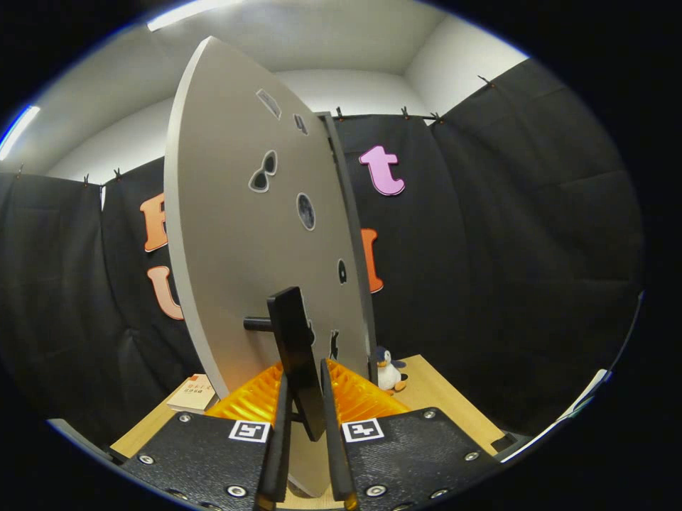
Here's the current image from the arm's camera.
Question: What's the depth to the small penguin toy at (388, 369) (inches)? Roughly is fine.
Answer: approximately 27 inches

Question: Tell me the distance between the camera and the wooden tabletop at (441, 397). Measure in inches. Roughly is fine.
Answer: approximately 23 inches

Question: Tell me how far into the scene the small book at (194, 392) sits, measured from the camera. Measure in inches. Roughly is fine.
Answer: approximately 21 inches

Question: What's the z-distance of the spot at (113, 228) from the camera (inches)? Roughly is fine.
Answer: approximately 31 inches

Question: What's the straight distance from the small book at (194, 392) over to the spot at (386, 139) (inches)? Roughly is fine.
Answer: approximately 58 inches

